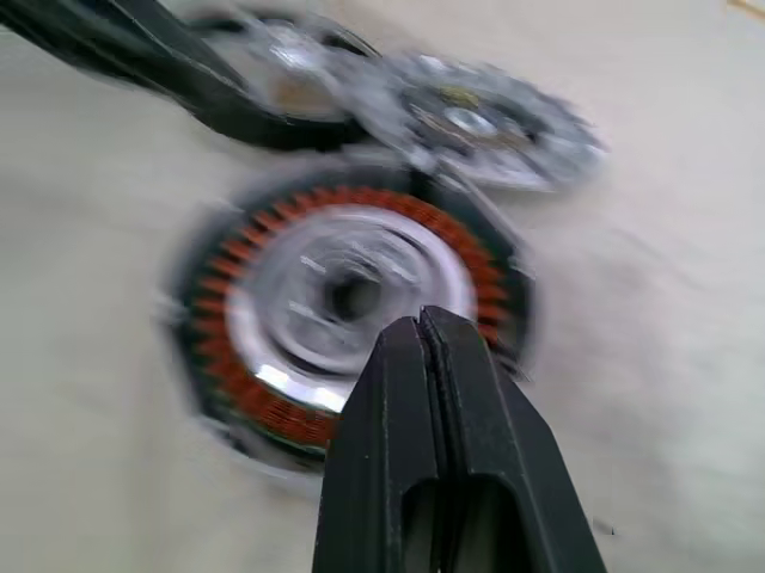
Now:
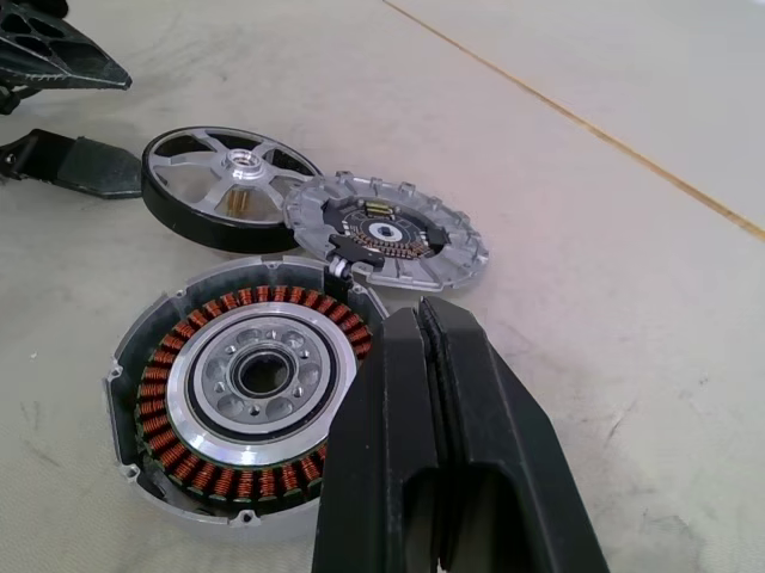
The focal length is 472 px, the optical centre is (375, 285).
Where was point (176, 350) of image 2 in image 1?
[243, 274]
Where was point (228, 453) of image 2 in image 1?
[319, 394]
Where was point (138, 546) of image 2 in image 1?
[223, 502]
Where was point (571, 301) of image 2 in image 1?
[701, 203]
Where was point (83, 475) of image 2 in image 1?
[150, 422]
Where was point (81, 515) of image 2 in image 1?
[155, 467]
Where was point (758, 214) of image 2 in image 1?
out of view
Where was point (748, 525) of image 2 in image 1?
out of view
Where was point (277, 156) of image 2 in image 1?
[332, 37]
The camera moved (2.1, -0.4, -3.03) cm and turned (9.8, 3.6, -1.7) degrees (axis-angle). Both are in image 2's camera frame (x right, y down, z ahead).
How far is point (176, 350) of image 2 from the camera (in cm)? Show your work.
In image 1: (243, 274)
Lens distortion: small
Corrected for the turn = (243, 274) rotated by (-9.8, -3.6, 1.7) degrees = (208, 351)
Parallax in x = 208 - 176 = 32 px
Pixels from centre = 208 - 375 = -167 px
Depth = (focal length · move right - pixels from centre · move ahead) / parallax = (472 · 2.1 - (-167) · (-3.03)) / 32 = (991.2 - 506.01) / 32 = 485.19 / 32 = 15.2 cm
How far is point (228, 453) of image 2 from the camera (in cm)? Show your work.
In image 1: (319, 394)
Lens distortion: small
Corrected for the turn = (319, 394) rotated by (-9.8, -3.6, 1.7) degrees = (280, 483)
Parallax in x = 280 - 228 = 52 px
Pixels from centre = 280 - 375 = -95 px
Depth = (focal length · move right - pixels from centre · move ahead) / parallax = (472 · 2.1 - (-95) · (-3.03)) / 52 = (991.2 - 287.85) / 52 = 703.35 / 52 = 13.5 cm
